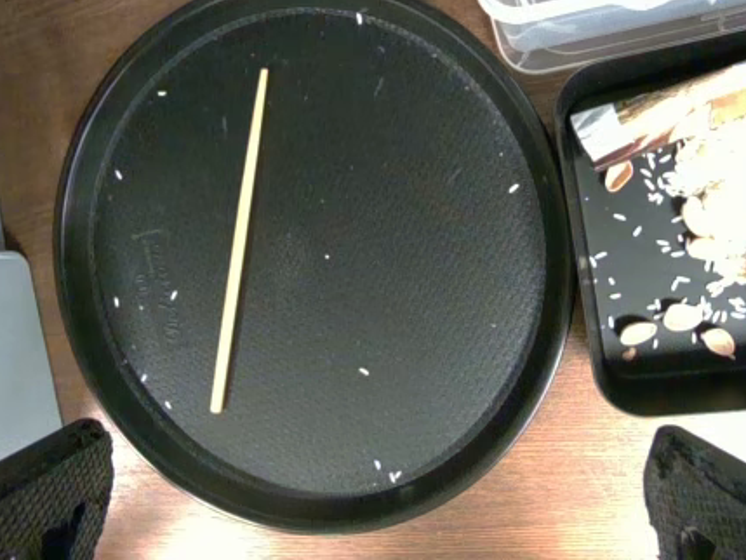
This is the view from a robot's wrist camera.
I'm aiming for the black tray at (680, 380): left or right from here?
Right!

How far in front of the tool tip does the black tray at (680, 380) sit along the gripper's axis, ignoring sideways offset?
7.3 inches or so.

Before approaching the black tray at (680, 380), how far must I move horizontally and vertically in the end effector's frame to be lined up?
Go 6.7 inches right and 5.1 inches down.

